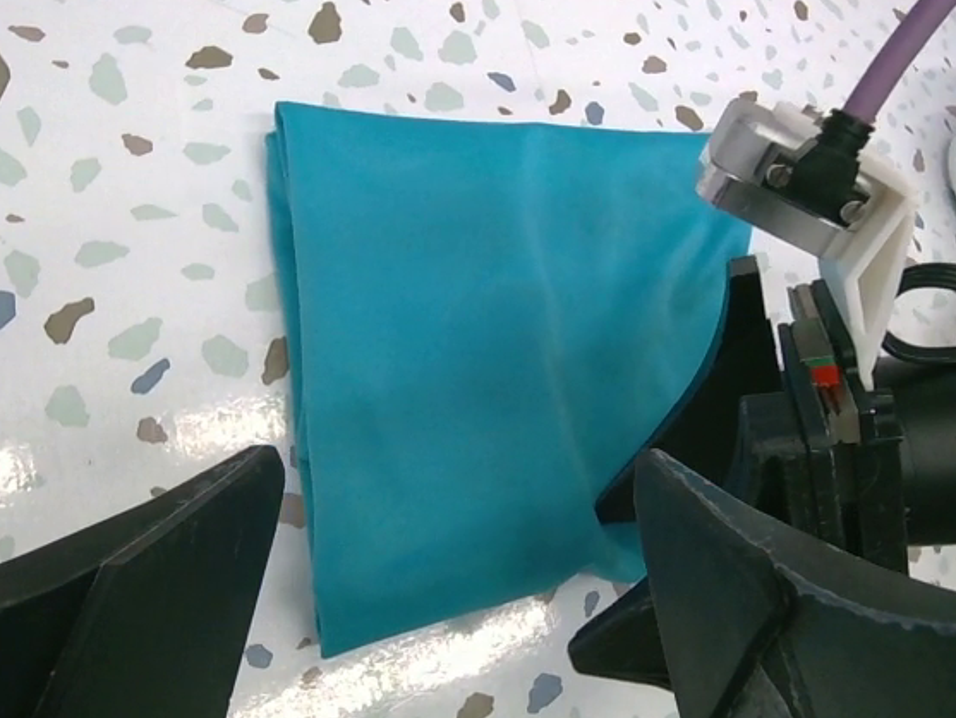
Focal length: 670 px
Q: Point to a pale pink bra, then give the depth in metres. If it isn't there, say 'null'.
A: null
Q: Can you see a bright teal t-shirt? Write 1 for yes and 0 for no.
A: 1
